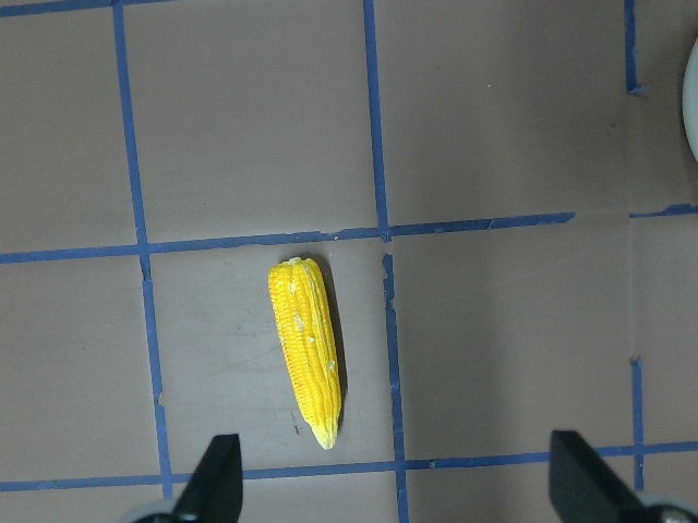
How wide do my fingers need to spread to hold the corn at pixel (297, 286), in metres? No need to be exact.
Around 0.05 m.
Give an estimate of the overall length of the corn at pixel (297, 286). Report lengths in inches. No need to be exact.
Around 7 in.
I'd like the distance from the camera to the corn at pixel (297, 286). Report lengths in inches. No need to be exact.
Around 18 in.
